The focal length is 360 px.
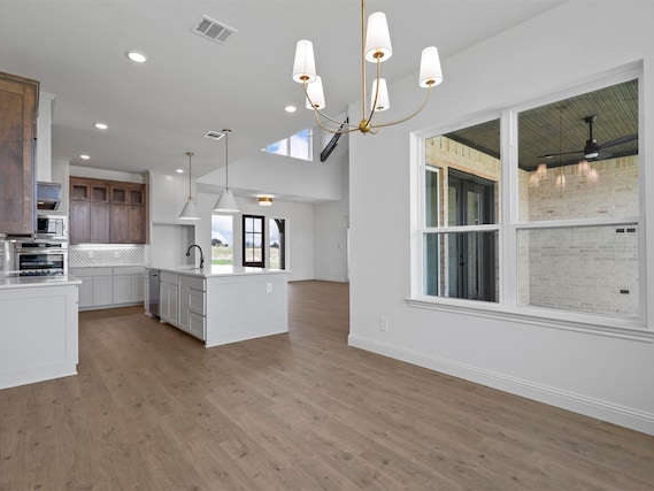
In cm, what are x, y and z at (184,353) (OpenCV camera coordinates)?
(-156, 118, 390)

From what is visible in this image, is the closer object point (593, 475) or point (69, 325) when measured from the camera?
point (593, 475)

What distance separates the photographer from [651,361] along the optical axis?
87.0 inches

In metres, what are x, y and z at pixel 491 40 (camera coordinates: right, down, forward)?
(1.32, -1.64, 2.92)

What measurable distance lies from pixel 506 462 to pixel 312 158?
980 centimetres

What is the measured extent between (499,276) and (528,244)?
341mm

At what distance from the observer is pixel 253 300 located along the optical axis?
4.54 metres

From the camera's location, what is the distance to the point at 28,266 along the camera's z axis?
559 cm

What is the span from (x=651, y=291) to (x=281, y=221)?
10000 mm

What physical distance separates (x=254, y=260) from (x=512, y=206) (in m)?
8.76

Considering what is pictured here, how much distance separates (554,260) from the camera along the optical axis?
275 cm

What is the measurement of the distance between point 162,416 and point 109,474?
62cm

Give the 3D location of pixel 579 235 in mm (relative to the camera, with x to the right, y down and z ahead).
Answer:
(1813, -74, 2620)

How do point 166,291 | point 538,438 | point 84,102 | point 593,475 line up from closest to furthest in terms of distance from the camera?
point 593,475 → point 538,438 → point 84,102 → point 166,291

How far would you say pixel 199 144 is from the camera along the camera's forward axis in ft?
18.4

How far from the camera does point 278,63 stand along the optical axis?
3.24 m

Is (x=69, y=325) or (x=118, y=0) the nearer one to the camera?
(x=118, y=0)

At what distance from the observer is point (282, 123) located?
4.75 meters

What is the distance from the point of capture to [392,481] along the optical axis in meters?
1.77

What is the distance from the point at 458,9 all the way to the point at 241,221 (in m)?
8.64

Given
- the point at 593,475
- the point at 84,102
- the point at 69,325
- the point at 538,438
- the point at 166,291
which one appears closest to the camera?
the point at 593,475

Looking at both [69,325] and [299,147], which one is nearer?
[69,325]

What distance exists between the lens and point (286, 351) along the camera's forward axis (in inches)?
156
